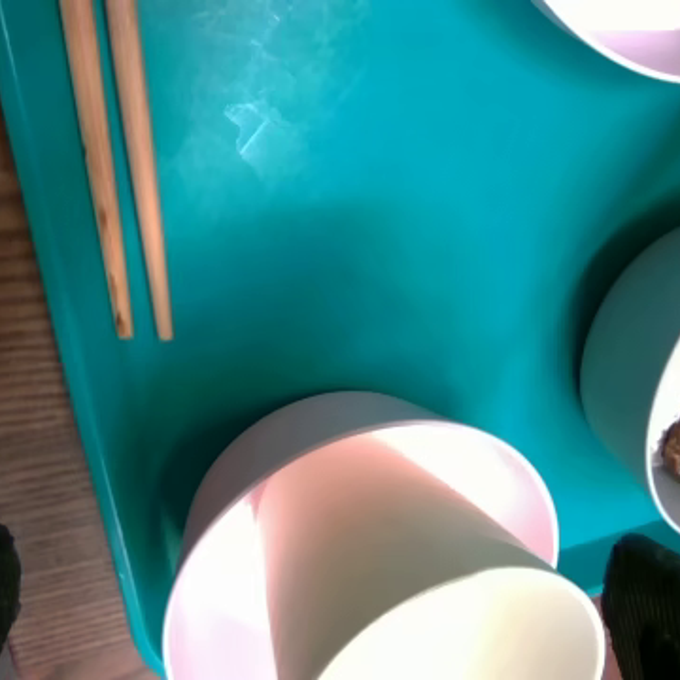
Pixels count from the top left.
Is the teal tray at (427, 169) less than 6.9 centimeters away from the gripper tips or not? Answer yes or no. no
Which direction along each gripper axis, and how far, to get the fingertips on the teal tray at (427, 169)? right 3.5 centimeters / up 3.7 centimeters / forward 12.0 centimeters
